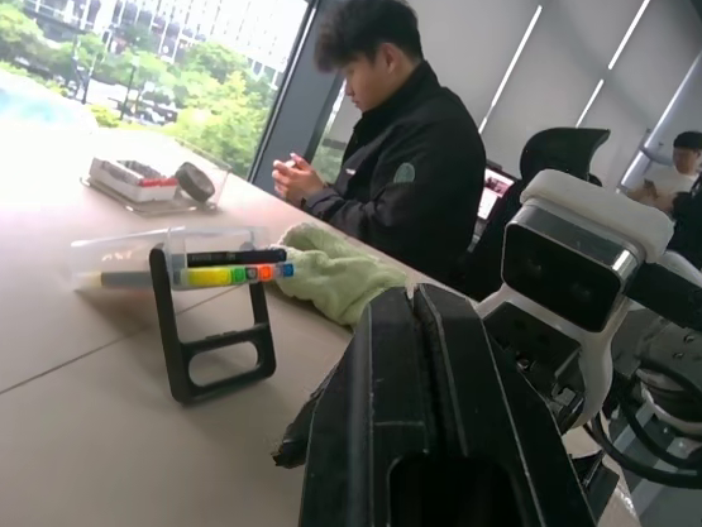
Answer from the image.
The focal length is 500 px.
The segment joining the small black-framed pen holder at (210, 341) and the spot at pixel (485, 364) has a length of 27.0 cm.
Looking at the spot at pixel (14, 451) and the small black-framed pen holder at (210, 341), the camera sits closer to the spot at pixel (14, 451).
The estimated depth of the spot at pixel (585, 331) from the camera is 19.0 cm.
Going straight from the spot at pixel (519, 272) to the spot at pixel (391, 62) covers 84.9 cm.
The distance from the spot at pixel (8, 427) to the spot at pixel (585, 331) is 26.1 cm.
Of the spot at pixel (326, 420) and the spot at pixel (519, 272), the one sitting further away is the spot at pixel (519, 272).
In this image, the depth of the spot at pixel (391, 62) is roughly 95.0 cm.
